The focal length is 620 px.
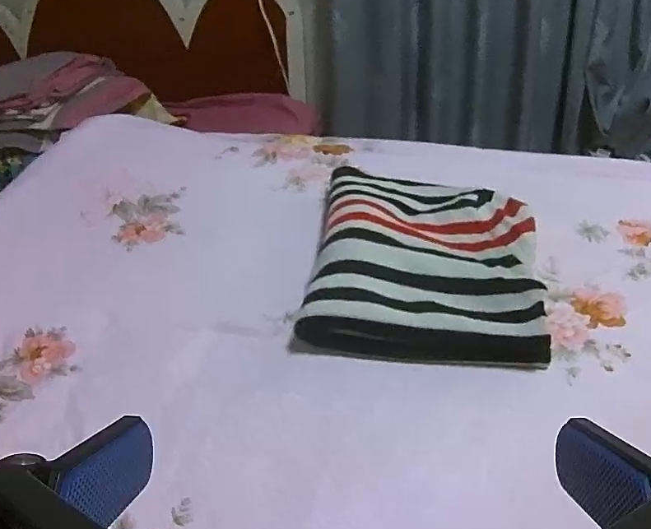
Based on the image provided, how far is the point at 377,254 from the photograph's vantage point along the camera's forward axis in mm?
588

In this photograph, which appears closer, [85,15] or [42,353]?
[42,353]

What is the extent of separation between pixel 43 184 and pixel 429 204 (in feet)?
1.653

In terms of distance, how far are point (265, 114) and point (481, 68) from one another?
66.8cm

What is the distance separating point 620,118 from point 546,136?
0.252 metres

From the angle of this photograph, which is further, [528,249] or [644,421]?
[528,249]

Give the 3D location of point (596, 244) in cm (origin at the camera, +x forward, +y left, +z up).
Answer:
(65.5, -30.8, 2.3)

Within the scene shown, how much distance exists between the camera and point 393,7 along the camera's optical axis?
1.697m

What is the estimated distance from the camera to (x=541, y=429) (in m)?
0.428

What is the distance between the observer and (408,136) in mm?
1890

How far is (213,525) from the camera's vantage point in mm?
369

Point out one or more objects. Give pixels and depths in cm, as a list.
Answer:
- red headboard [127, 27]: 184.8 cm
- striped garment [427, 278]: 57.0 cm
- pink floral bedsheet [275, 447]: 42.7 cm

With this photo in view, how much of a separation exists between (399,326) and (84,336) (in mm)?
284

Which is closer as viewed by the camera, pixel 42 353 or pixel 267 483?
pixel 267 483

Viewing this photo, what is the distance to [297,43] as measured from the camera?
1.831m

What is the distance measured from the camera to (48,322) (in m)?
0.546

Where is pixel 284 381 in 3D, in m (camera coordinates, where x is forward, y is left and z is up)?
(0.485, 0.033, -0.093)

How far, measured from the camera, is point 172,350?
51.5cm
